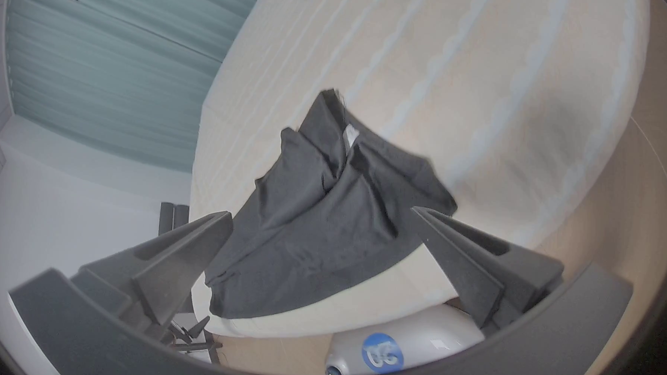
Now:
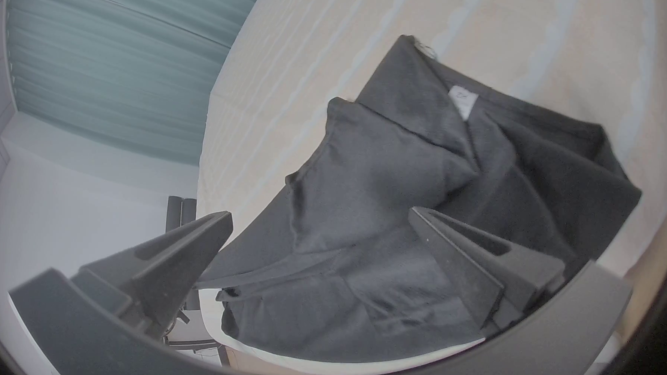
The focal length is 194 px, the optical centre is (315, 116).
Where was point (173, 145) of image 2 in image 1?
[166, 152]
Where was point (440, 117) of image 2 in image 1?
[334, 146]
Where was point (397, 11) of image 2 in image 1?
[330, 64]
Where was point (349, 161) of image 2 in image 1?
[292, 169]
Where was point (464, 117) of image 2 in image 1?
[349, 146]
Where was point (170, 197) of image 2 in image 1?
[163, 203]
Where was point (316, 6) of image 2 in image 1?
[286, 45]
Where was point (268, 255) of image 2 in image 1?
[244, 237]
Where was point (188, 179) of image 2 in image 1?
[180, 186]
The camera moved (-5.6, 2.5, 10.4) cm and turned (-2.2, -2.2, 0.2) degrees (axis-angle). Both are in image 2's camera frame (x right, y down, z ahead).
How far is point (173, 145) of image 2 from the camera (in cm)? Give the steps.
Match in image 1: (166, 152)
Lens distortion: too large to triangulate
Estimated depth ≈ 192.1 cm
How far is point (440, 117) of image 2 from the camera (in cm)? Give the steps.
Match in image 1: (334, 146)
Lens distortion: too large to triangulate
Estimated depth ≈ 12.6 cm
